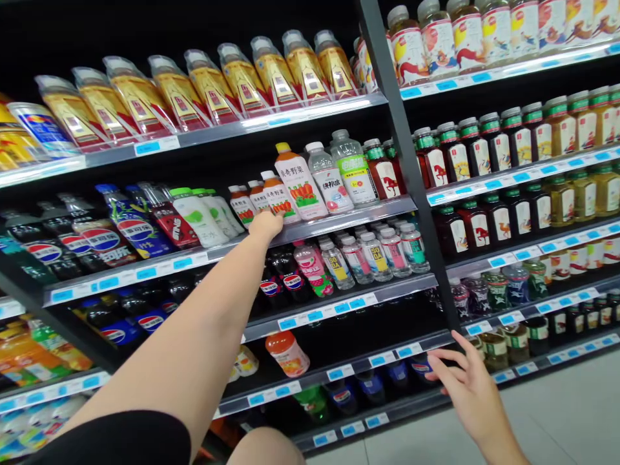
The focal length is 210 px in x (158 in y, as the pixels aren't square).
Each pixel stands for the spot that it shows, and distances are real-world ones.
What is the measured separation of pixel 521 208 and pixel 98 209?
1115 millimetres

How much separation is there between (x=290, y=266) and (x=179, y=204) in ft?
1.051

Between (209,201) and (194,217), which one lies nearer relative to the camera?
(194,217)

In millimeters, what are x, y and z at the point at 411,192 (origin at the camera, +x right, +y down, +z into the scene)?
(240, -126, 451)

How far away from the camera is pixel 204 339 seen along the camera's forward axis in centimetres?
22.2

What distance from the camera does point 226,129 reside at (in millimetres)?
426

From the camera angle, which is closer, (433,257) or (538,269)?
(433,257)

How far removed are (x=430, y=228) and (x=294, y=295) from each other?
456 millimetres

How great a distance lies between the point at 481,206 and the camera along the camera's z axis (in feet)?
1.744

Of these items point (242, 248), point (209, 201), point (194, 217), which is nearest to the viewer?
point (242, 248)

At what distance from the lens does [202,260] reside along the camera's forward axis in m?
0.520

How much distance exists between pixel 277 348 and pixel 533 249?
0.863 metres

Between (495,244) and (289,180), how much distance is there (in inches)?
26.90

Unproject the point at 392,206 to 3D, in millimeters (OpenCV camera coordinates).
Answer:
(216, -89, 509)

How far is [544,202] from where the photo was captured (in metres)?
0.508

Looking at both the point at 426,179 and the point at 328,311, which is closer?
the point at 426,179

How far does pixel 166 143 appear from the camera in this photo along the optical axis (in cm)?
43.2

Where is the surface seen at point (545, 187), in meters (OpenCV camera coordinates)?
(0.776, -0.197, 0.545)

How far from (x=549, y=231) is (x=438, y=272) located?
45.7 centimetres

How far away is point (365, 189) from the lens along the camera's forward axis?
0.487 metres

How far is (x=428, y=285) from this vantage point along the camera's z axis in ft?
1.735

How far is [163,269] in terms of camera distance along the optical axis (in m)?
0.535

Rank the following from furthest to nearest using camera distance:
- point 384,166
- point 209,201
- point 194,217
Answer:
point 209,201 > point 194,217 > point 384,166
